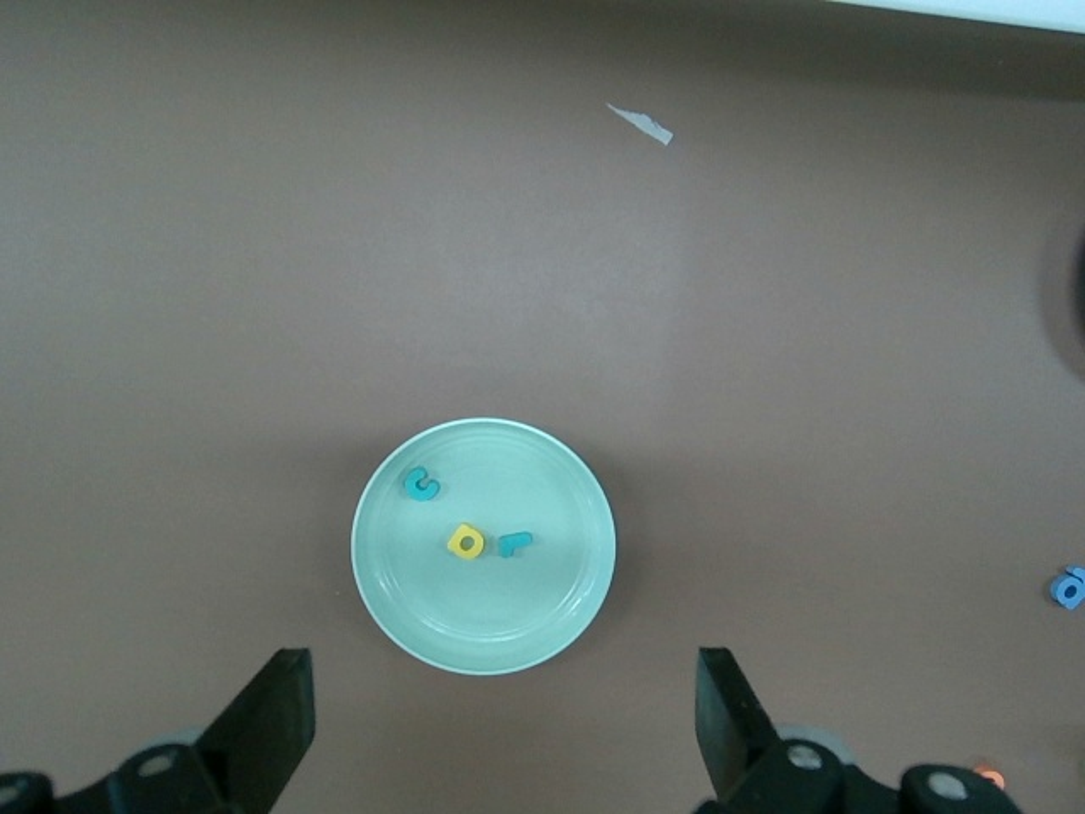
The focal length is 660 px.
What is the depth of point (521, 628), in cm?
51.9
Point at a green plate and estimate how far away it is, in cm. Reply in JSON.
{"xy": [492, 614], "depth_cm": 51.9}
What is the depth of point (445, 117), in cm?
49.1
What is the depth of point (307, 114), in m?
0.487
